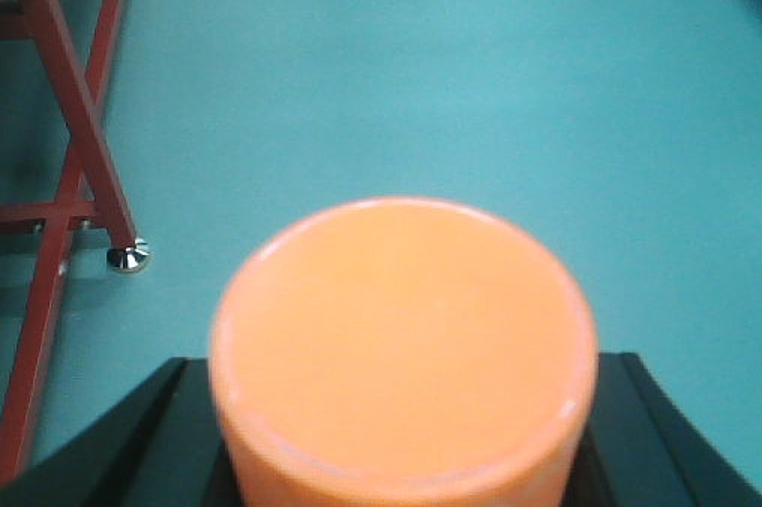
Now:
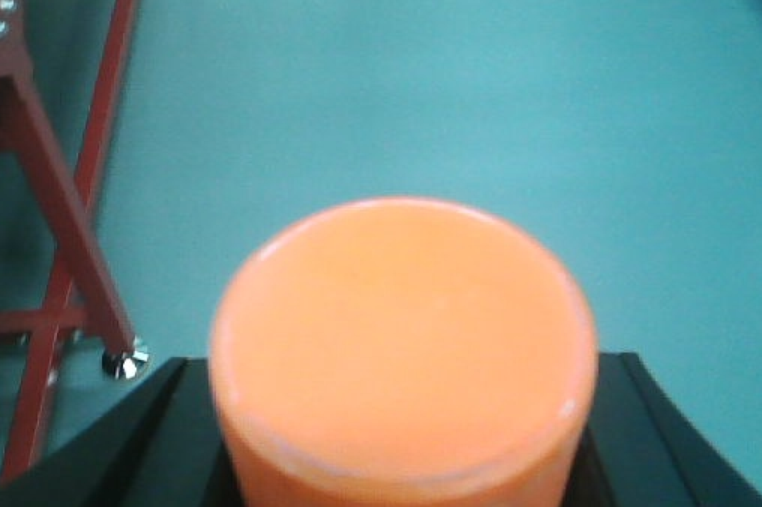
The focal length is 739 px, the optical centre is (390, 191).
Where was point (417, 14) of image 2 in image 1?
out of view
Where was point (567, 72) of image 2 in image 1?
[535, 21]
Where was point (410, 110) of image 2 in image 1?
[388, 53]
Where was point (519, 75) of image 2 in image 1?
[490, 24]
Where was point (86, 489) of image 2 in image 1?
on the gripper
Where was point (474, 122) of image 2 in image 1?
[447, 64]
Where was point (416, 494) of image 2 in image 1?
moved
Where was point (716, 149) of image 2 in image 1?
[668, 87]
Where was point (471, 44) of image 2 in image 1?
out of view
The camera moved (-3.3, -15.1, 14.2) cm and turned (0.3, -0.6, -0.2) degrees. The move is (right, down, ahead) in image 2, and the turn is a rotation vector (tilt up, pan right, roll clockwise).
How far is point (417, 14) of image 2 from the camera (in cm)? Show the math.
In image 1: out of view, so can't triangulate
Depth by eye ≈ 204.4 cm
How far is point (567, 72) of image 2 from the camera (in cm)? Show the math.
In image 1: (535, 21)
Lens distortion: small
Corrected for the turn = (535, 21) rotated by (-0.3, 0.6, 0.2) degrees = (543, 25)
Parallax in y = 25 − 72 = -47 px
Pixels from centre = 25 − 191 = -166 px
Depth = (focal length × move down − pixels from centre × move ahead) ÷ parallax = (739 × (-15.1) − (-166) × 14.2) ÷ (-47) = (-11158.9 − (-2357.2)) ÷ (-47) = -8801.7 ÷ (-47) = 187.3 cm
